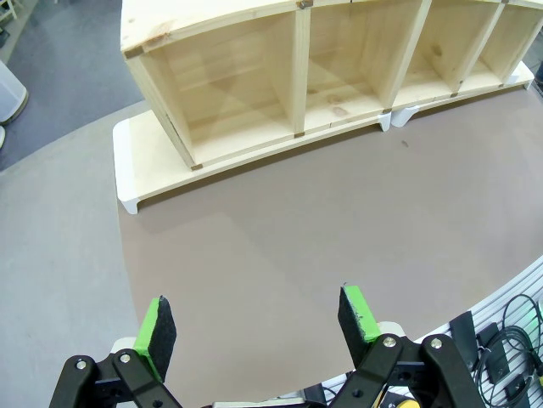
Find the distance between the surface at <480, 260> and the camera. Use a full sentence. Looking through the camera, the surface at <480, 260> is about 49.9 cm away.
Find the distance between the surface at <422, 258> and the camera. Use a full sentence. Looking through the camera, the surface at <422, 258> is about 51.0 cm away.
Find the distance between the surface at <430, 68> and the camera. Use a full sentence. Looking through the camera, the surface at <430, 68> is about 58.1 cm away.
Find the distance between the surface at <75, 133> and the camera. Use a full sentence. Looking through the camera, the surface at <75, 133> is about 166.2 cm away.
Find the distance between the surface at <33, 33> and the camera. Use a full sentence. Looking through the camera, the surface at <33, 33> is about 233.6 cm away.
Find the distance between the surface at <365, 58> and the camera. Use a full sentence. Looking through the camera, the surface at <365, 58> is about 54.2 cm away.
